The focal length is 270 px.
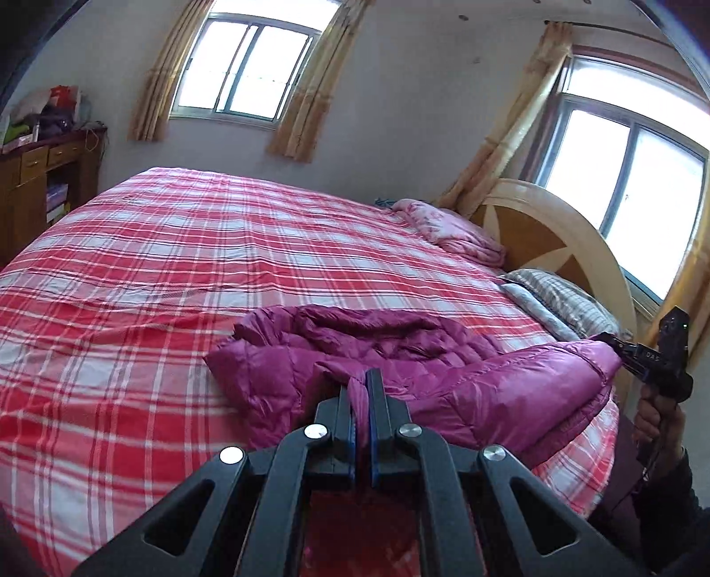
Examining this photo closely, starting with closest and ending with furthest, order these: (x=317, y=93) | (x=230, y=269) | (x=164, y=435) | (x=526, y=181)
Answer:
1. (x=164, y=435)
2. (x=230, y=269)
3. (x=526, y=181)
4. (x=317, y=93)

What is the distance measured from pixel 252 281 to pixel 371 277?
0.297 meters

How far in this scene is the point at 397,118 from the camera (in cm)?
206.7

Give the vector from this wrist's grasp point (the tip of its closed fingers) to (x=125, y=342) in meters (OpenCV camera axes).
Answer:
(-0.280, 0.010, 0.110)

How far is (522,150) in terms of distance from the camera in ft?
4.255

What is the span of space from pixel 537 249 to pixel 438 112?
5.870 feet

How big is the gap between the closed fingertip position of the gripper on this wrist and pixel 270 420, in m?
0.106

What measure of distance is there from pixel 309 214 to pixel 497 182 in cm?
127.5

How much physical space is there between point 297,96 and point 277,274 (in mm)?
1938

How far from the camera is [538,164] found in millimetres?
1262

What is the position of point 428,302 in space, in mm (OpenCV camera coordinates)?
(175, -8, 654)

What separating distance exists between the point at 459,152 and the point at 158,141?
8.128ft

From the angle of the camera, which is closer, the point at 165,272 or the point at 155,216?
the point at 165,272

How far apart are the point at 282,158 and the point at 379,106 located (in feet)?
3.220

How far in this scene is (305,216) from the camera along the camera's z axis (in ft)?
3.023

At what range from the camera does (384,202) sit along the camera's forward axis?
198.3cm

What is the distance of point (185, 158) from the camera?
1.650 metres

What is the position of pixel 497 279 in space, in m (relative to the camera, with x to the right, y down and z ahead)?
(0.613, -0.113, 1.079)

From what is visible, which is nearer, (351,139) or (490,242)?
(490,242)

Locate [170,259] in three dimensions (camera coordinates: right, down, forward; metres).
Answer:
(-0.351, -0.087, 0.422)

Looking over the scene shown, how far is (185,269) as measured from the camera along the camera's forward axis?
417 mm

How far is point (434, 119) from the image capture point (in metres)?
2.123

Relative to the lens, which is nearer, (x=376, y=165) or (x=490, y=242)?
(x=490, y=242)

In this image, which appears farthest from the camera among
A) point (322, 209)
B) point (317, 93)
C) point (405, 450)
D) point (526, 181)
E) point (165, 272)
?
point (317, 93)

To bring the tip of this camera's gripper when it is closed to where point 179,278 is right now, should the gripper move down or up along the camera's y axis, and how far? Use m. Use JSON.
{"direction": "up", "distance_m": 0.082}

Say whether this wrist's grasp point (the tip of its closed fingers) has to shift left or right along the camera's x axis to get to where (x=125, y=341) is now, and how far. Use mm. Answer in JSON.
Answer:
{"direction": "left", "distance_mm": 282}

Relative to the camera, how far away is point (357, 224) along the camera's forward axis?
3.435ft
